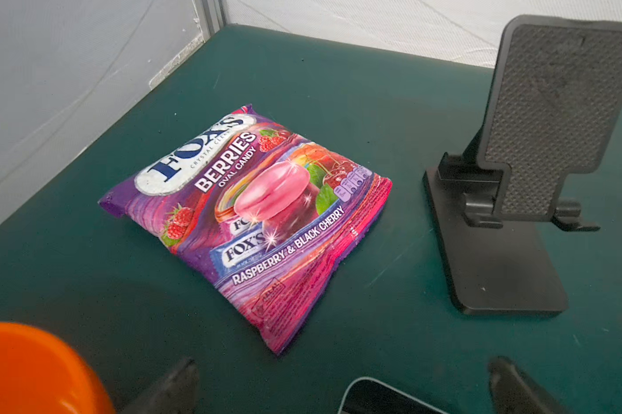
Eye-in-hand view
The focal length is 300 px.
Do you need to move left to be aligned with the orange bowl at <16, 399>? yes
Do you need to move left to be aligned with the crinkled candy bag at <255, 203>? yes
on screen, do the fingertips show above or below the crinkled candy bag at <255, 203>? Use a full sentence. The fingertips appear below the crinkled candy bag at <255, 203> in the photo.
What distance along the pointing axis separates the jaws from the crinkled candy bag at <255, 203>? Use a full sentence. Along the gripper's pointing direction, the crinkled candy bag at <255, 203> lies ahead of the fingertips by 10.8 centimetres.
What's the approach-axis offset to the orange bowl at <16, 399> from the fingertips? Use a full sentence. Moving straight along its axis, the tool tip reaches the level of the orange bowl at <16, 399> after 0.9 centimetres.
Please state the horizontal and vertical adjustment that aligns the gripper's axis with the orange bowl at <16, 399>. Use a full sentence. It's 12.0 centimetres to the left and 2.2 centimetres down in the gripper's frame.
